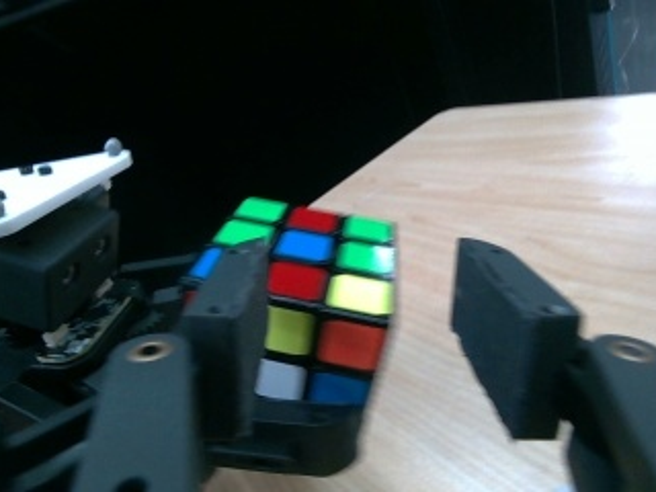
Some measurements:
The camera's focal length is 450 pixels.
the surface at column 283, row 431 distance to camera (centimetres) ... 12.1
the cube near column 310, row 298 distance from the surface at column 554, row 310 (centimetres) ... 6.5
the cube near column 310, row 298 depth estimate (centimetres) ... 12.2
